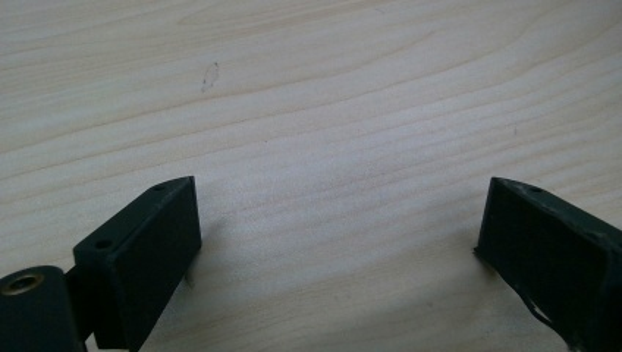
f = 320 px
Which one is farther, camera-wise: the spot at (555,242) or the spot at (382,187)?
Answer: The spot at (382,187)
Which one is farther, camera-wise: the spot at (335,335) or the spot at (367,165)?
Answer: The spot at (367,165)
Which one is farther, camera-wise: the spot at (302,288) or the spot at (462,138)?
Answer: The spot at (462,138)
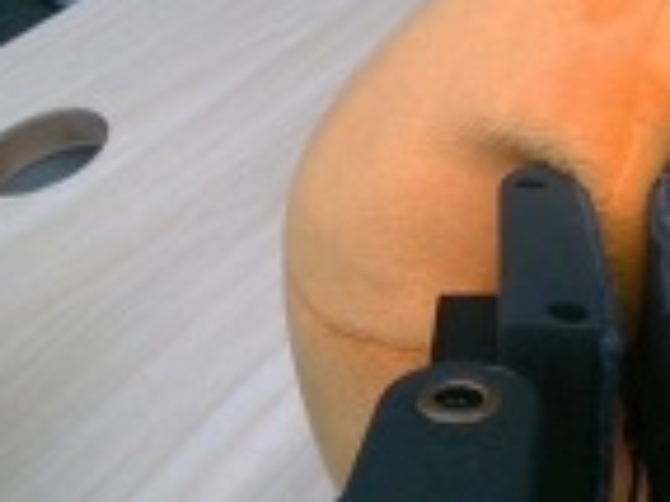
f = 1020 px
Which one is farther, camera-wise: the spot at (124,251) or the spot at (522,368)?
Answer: The spot at (124,251)
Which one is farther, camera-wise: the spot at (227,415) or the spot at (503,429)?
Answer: The spot at (227,415)
